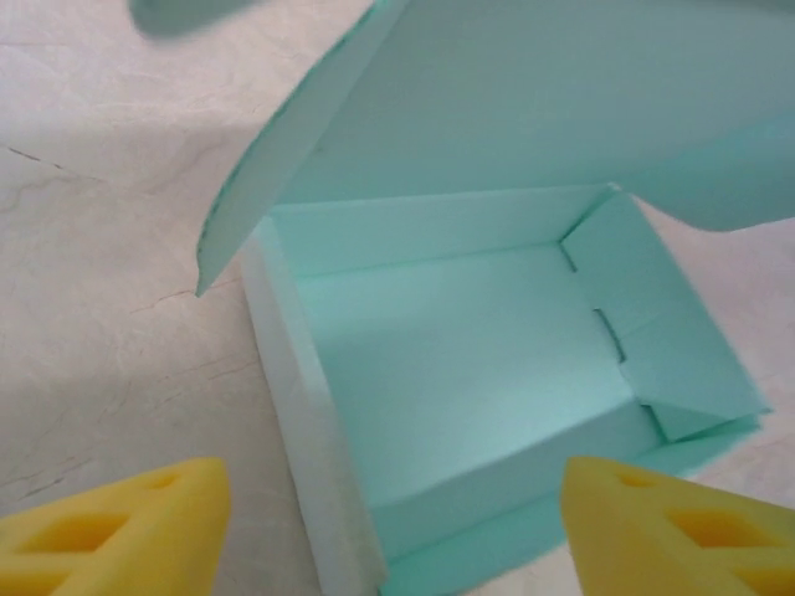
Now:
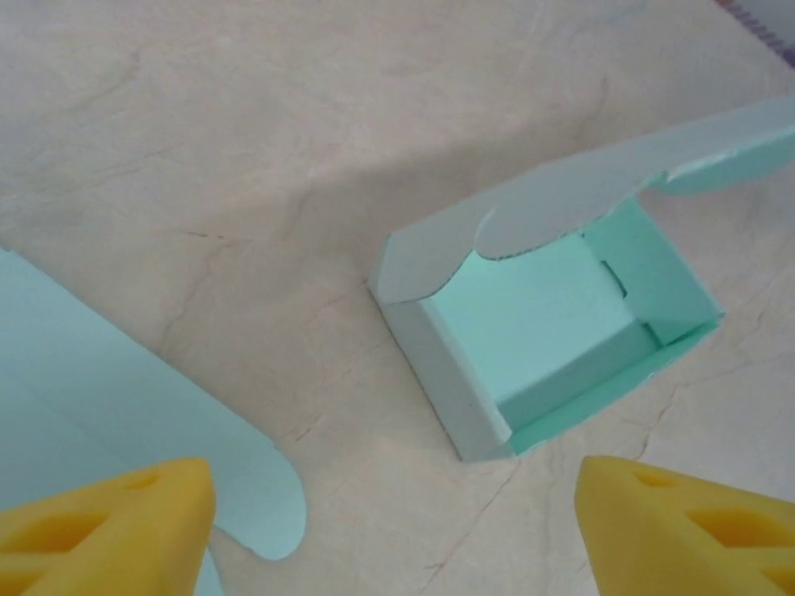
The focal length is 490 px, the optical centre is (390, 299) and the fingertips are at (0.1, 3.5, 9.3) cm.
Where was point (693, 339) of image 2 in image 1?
[721, 440]
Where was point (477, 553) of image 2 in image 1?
out of view
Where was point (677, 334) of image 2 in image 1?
[692, 429]
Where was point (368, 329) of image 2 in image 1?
[227, 344]
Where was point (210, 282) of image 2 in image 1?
[9, 220]
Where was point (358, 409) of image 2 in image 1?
[159, 462]
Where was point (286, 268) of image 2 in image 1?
[137, 230]
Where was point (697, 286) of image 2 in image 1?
[733, 358]
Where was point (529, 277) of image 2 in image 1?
[483, 298]
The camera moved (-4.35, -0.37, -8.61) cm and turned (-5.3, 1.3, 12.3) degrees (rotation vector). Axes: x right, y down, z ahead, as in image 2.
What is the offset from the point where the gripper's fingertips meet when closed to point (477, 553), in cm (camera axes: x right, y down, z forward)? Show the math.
Same point in image 1: out of view, so can't triangulate
Estimated depth ≈ 20.9 cm
Right of the camera = (x - centre x) × depth / focal length = (477 - 390) × 20.9 / 490 = 3.7 cm
Down from the camera = (y - centre y) × depth / focal length = (553 - 299) × 20.9 / 490 = 10.8 cm
Offset = (right, down, depth) - fingertips = (3.7, 10.8, 20.9) - (0.1, 3.5, 9.3) = (3.6, 7.3, 11.6) cm
If I closed now, would that point be between the fingertips? no
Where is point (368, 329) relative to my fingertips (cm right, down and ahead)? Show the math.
Same point in image 1: (227, 344)
Lens distortion: small
Corrected for the turn = (227, 344) rotated by (5.3, -1.3, -12.3) degrees = (224, 334)
Shift in x = 224 - 368 = -144 px
Pixels from centre = 224 - 390 = -166 px
Depth = (focal length × move right - pixels from centre × move ahead) / shift = (490 × (-4.35) - (-166) × (-8.61)) / (-144) = (-2131.5 - 1429.26) / (-144) = -3560.76 / (-144) = 24.7 cm
Right of the camera = (x - centre x) × depth / focal length = (368 - 390) × 24.7 / 490 = -1.1 cm
Down from the camera = (y - centre y) × depth / focal length = (329 - 299) × 24.7 / 490 = 1.5 cm
Offset = (right, down, depth) - fingertips = (-1.1, 1.5, 24.7) - (0.1, 3.5, 9.3) = (-1.2, -2.0, 15.4) cm
If I closed now, would that point be between the fingertips? no
